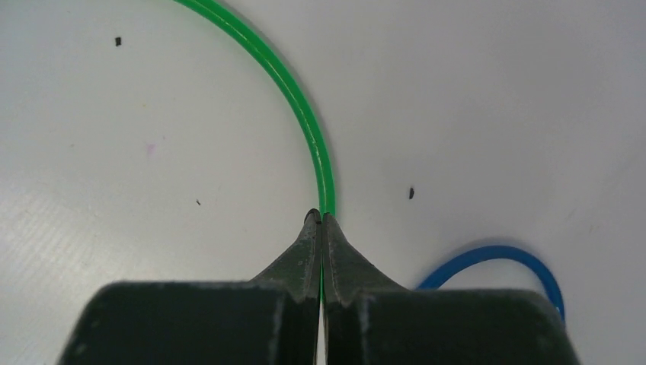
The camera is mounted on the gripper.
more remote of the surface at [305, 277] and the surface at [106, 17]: The surface at [106, 17].
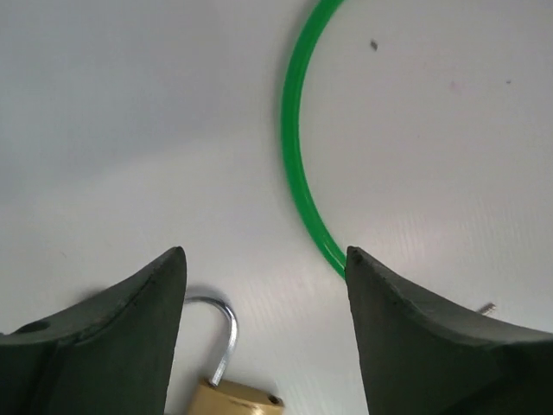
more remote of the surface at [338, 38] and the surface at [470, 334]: The surface at [338, 38].
